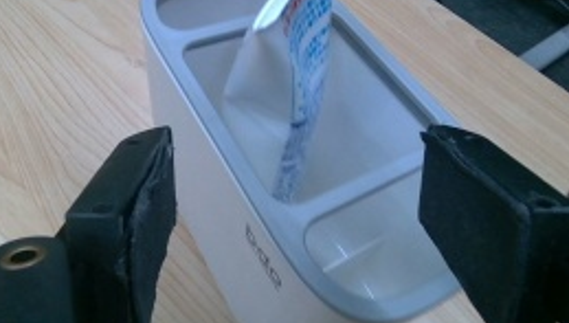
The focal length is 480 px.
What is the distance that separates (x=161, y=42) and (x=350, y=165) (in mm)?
95

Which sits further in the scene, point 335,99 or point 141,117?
point 141,117

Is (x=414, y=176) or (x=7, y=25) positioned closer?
(x=414, y=176)

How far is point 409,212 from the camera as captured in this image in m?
0.169

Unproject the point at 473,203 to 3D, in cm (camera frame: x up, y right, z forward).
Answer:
(-0.7, 3.2, 8.3)

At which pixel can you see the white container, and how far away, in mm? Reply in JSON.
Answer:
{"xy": [280, 275], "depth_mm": 138}

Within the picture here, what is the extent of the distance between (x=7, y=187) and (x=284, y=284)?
17.9cm

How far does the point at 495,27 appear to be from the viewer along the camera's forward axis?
1517mm

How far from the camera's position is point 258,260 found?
15.2 centimetres

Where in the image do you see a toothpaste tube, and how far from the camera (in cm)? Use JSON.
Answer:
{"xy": [297, 69], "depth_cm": 14.5}

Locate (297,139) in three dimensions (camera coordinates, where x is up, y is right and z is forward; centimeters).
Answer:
(0.8, 0.4, 16.8)

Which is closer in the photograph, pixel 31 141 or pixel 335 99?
pixel 335 99

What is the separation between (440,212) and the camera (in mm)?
95

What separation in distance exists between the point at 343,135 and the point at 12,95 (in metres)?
0.202

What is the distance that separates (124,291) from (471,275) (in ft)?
0.191

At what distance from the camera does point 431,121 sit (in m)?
0.170

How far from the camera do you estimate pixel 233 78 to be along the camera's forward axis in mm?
156

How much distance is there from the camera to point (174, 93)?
0.162 meters

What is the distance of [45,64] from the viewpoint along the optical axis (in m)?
0.291
